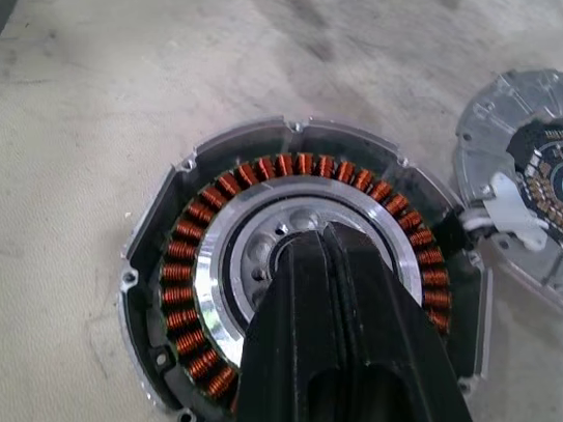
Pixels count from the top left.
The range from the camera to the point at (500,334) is 132 millimetres.
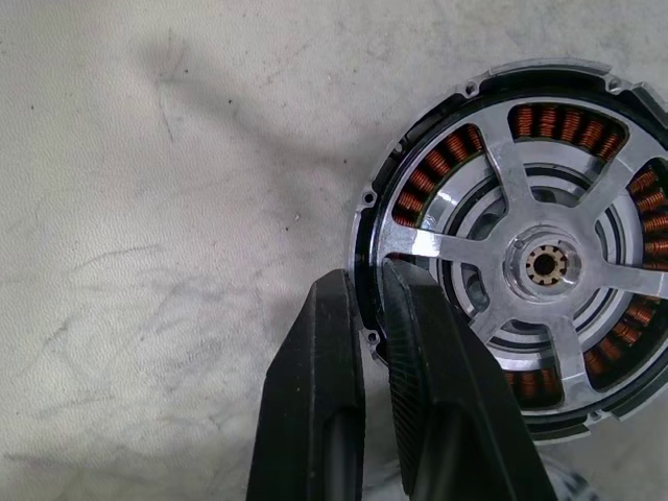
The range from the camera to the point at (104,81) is 116 millimetres.
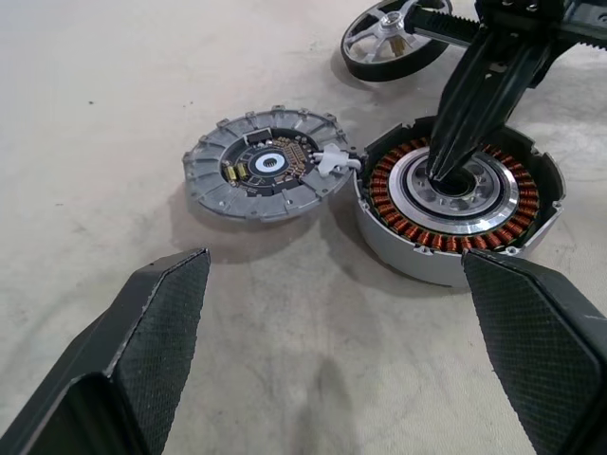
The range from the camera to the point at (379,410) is 148 millimetres.
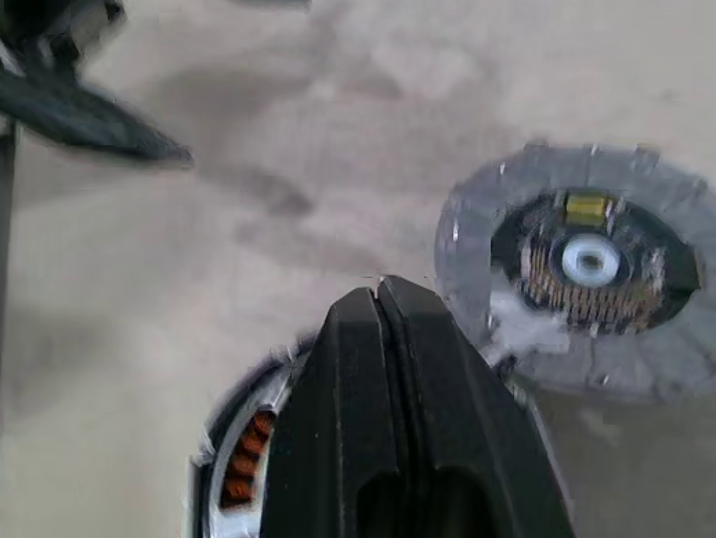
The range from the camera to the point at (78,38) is 194 millimetres.
